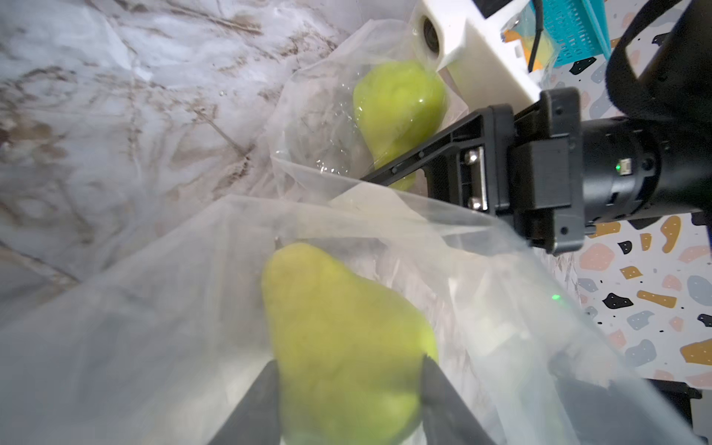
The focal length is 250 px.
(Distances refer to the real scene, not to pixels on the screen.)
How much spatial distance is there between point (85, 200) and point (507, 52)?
20.6cm

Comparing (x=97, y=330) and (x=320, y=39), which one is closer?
(x=97, y=330)

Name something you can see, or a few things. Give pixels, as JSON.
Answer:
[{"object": "green pear", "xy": [339, 320]}]

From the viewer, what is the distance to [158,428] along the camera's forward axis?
0.12 meters

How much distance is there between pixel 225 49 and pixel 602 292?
796 millimetres

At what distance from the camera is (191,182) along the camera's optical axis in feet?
0.45

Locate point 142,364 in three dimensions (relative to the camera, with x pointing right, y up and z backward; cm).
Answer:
(-9.9, -5.9, -11.7)

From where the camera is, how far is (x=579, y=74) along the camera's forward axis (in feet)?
1.90

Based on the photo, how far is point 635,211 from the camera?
0.420 ft

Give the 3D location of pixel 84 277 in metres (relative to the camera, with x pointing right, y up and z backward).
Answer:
(-0.117, -0.019, -0.109)

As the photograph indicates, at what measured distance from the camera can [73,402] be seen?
104 millimetres

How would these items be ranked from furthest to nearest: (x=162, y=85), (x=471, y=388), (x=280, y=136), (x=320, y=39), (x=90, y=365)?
(x=471, y=388)
(x=320, y=39)
(x=280, y=136)
(x=162, y=85)
(x=90, y=365)

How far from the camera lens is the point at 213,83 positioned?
14.8cm

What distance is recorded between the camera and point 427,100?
15.8 centimetres

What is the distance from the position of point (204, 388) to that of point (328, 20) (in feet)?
0.84

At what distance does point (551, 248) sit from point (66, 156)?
0.702 feet

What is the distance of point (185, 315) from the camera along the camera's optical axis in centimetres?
12.9

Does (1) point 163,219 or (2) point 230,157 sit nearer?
(1) point 163,219
